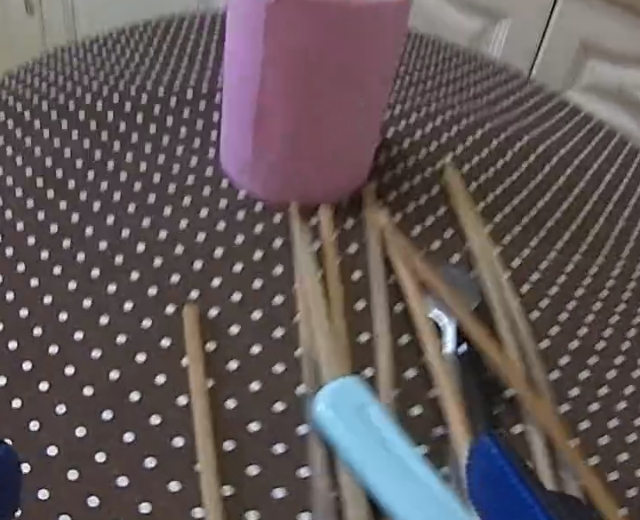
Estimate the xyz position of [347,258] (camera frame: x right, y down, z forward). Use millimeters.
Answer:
(12, -1, 248)

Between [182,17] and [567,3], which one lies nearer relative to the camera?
[182,17]

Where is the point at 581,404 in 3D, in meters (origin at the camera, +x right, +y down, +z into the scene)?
(0.116, 0.060, 0.215)

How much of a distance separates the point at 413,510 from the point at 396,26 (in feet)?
0.649

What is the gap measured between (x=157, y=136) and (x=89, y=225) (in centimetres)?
7.8

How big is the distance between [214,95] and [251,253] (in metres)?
0.136

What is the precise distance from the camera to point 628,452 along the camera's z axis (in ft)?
0.660

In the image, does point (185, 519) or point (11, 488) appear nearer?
point (11, 488)

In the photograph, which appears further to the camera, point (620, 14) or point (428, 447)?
point (620, 14)

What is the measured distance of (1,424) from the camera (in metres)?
0.163

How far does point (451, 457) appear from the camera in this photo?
189 millimetres

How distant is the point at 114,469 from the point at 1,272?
0.346 ft

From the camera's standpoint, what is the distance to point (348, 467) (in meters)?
0.175

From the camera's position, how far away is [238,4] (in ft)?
0.731

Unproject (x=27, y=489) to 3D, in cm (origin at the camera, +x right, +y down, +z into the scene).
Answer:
(-9.5, 7.6, 15.1)

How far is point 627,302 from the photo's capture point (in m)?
0.264

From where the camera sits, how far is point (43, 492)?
0.499ft

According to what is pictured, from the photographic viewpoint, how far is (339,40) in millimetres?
218

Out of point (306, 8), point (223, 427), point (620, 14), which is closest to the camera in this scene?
point (223, 427)

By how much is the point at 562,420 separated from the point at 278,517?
0.124m

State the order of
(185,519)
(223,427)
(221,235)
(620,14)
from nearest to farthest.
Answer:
(185,519) < (223,427) < (221,235) < (620,14)

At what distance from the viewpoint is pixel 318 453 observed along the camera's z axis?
0.181 m

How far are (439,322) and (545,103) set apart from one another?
273 mm
